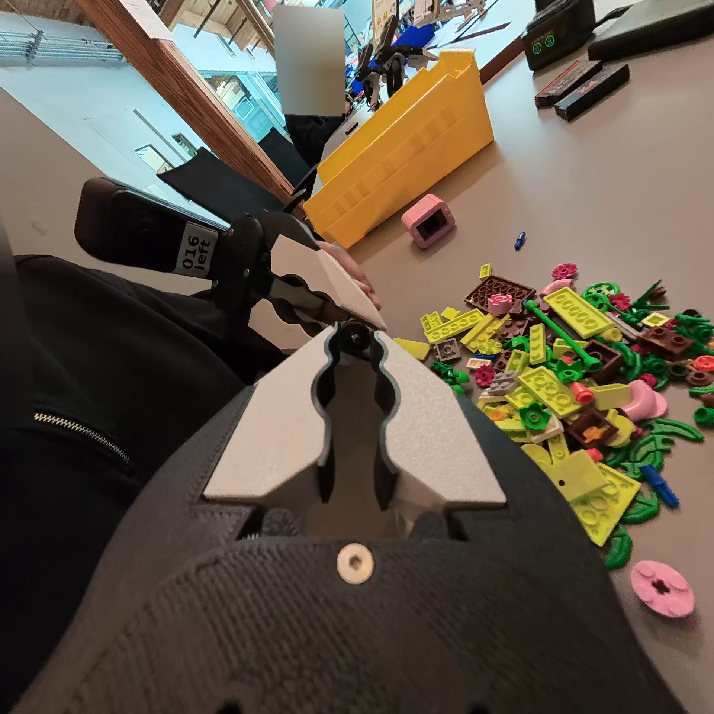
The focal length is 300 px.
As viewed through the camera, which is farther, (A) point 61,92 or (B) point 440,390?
(A) point 61,92

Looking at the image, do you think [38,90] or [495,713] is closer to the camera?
[495,713]

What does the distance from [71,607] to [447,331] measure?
1.006 feet

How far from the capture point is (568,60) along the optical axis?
415mm

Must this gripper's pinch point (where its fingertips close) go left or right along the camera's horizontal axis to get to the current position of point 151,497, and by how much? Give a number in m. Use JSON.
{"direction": "left", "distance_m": 0.044}

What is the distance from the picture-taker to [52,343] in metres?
0.258

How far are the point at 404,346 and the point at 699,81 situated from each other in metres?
0.318

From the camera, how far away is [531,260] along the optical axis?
0.246m

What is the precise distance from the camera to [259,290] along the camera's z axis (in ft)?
0.712

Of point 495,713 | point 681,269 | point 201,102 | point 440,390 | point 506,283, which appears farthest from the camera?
point 201,102

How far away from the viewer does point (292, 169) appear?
88.78 inches

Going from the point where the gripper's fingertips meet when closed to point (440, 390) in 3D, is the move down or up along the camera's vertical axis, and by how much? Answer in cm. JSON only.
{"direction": "down", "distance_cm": 2.5}

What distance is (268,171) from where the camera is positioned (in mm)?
1694

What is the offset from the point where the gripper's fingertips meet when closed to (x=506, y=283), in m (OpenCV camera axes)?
(0.122, -0.045, 0.092)

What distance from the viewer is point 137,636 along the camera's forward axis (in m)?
0.042

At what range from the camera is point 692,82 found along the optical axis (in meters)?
0.248

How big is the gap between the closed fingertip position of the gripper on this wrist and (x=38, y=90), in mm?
5024

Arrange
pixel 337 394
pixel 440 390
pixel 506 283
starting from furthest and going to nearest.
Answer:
pixel 337 394 > pixel 506 283 > pixel 440 390

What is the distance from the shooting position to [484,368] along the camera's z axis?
208mm

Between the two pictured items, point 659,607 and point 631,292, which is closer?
point 659,607

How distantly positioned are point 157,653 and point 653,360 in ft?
0.669

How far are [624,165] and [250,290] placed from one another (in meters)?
0.312

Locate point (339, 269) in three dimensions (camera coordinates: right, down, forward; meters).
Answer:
(-0.010, -0.050, 0.170)

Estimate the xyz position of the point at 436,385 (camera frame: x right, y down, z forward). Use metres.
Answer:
(0.025, 0.009, 0.096)

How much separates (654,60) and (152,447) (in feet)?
1.958

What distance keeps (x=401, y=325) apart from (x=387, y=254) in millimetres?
157

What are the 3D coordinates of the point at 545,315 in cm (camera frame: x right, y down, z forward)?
(11.9, -2.6, 19.0)
